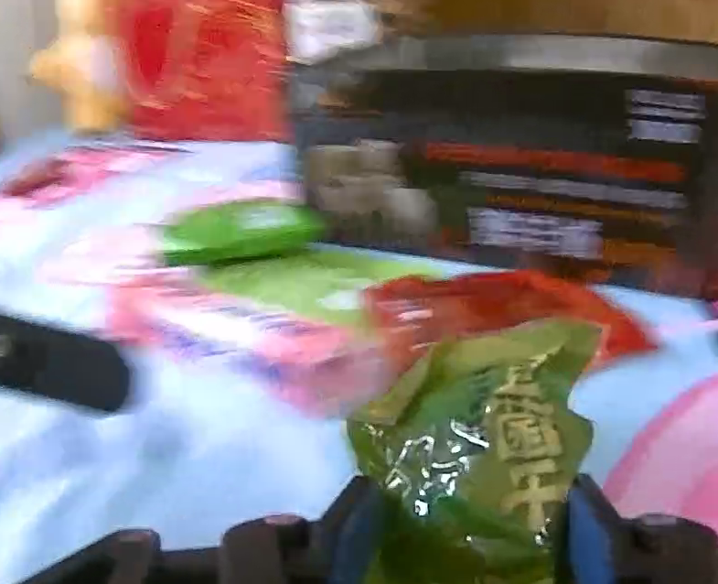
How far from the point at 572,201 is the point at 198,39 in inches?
15.44

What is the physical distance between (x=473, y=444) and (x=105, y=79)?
63.7 centimetres

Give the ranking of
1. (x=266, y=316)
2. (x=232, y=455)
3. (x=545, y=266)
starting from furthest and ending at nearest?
(x=545, y=266)
(x=266, y=316)
(x=232, y=455)

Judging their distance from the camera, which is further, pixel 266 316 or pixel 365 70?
pixel 365 70

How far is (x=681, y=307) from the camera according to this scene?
227 millimetres

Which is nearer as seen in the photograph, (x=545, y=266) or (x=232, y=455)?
(x=232, y=455)

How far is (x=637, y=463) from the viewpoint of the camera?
167mm

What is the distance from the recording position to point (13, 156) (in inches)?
27.01

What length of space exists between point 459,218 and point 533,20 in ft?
1.000

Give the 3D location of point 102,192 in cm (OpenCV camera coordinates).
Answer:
(-19.3, -7.5, 48.2)

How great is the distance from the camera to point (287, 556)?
88 mm

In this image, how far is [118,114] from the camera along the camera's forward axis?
2.194 ft

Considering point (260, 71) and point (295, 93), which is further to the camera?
point (260, 71)

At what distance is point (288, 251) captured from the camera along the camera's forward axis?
30.1cm

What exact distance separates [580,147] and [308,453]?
0.464 ft

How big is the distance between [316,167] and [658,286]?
0.525ft

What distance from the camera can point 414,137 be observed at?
27.2cm

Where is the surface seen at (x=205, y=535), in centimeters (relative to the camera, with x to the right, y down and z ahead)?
(-4.4, 6.5, 17.6)

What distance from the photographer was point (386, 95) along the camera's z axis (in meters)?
0.272

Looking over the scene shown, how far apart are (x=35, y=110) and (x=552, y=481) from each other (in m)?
0.918

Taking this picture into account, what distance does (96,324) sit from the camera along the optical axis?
297mm

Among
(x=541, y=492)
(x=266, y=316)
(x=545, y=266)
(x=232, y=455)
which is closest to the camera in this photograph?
(x=541, y=492)

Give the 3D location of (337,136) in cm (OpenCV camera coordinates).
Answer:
(-1.0, -6.8, 29.6)
